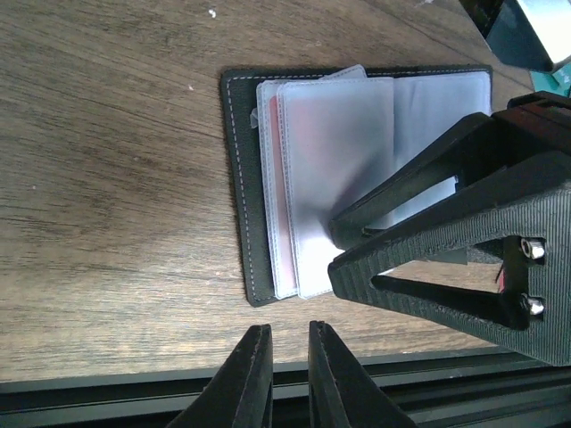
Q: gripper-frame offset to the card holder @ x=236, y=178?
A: 2.3 centimeters to the left, then 2.4 centimeters up, then 7.0 centimeters forward
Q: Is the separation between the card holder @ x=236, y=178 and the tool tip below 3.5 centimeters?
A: nope
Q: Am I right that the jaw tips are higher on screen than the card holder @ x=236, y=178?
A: nope
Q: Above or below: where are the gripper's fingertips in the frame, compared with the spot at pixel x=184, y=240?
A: below
